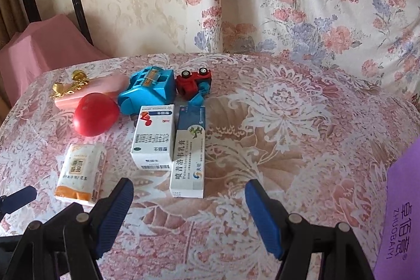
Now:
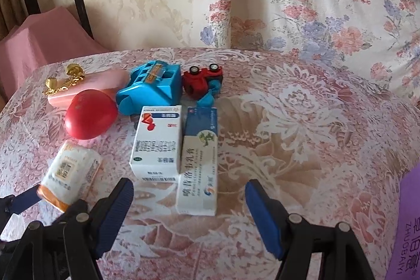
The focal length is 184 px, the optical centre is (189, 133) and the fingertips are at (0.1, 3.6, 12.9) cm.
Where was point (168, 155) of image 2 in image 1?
[162, 144]
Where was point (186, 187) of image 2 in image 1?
[178, 172]
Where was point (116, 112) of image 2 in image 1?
[118, 112]
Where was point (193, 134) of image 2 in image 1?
[184, 128]
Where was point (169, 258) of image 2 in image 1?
[165, 236]
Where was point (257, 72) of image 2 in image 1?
[244, 74]
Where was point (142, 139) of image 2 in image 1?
[141, 132]
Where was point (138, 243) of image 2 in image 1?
[137, 223]
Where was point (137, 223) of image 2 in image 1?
[137, 206]
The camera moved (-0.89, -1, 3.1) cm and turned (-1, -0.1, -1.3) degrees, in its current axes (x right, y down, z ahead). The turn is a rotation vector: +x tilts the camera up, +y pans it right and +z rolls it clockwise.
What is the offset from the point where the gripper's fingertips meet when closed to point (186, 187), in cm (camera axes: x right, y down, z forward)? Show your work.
In image 1: (178, 172)
Lens distortion: small
With the camera's turn undone = (178, 172) rotated by (1, 0.1, 1.3) degrees = (178, 168)
Shift in y = 168 - 187 = -19 px
Pixels from centre = 168 - 133 = 35 px
Depth = (focal length * move down - pixels from centre * move ahead) / shift = (184 * (-1) - 35 * 3.1) / (-19) = (-184 - 108.5) / (-19) = -292.5 / (-19) = 15.4 cm
Right of the camera: about -0.3 cm
Down from the camera: about 4.7 cm
From the fingertips = (right, down, depth) - fingertips = (-0.3, 4.7, 15.4) - (0.1, 3.6, 12.9) = (-0.4, 1.1, 2.5) cm
Between the fingers? no
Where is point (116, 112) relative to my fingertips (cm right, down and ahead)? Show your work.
In image 1: (118, 112)
Lens distortion: small
With the camera's turn undone = (118, 112) rotated by (1, 0.1, 1.3) degrees = (119, 107)
Shift in y = 107 - 112 = -5 px, too small to triangulate
Depth: about 20.6 cm
Right of the camera: about -8.7 cm
Down from the camera: about -2.5 cm
From the fingertips = (right, down, depth) - fingertips = (-8.7, -2.5, 20.6) - (0.1, 3.6, 12.9) = (-8.8, -6.1, 7.7) cm
Between the fingers? no
